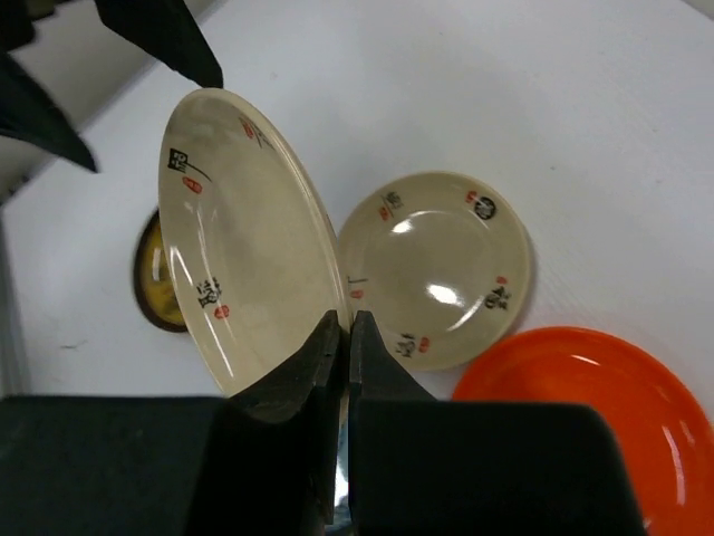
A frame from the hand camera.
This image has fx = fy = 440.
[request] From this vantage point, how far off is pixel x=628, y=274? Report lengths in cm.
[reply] ~28.6 centimetres
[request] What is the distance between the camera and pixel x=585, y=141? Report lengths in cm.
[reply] ~32.0 centimetres
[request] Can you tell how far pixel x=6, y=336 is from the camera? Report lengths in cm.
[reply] ~50.8 centimetres
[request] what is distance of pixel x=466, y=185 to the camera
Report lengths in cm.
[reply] ~33.8 centimetres
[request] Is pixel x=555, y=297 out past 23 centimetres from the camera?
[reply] yes
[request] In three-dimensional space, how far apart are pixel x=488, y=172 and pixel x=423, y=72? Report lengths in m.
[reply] ~0.119 metres
